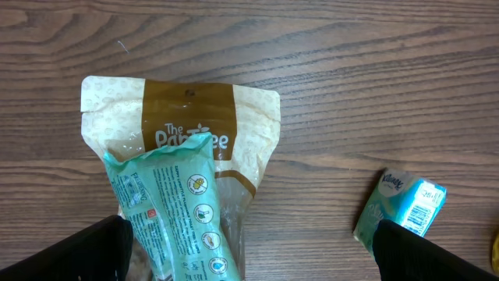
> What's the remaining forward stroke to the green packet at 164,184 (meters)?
0.060
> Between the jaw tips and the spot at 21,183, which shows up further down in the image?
the jaw tips
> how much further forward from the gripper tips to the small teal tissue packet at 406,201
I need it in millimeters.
84
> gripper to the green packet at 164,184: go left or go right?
left
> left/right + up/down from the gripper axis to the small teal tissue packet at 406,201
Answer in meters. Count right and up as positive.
(0.122, -0.056)
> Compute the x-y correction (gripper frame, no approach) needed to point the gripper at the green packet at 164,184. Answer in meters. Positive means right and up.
(-0.054, -0.023)
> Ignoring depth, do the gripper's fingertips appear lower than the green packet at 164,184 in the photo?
yes
